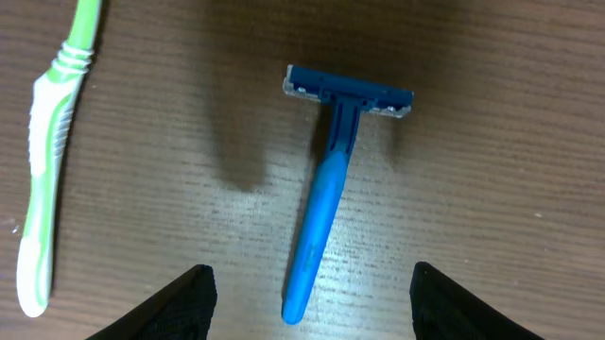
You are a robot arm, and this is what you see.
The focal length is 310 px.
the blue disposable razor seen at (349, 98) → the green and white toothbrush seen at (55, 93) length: 10 centimetres
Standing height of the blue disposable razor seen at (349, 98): 2 centimetres
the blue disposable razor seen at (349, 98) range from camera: 10 centimetres
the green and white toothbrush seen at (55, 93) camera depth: 10 centimetres
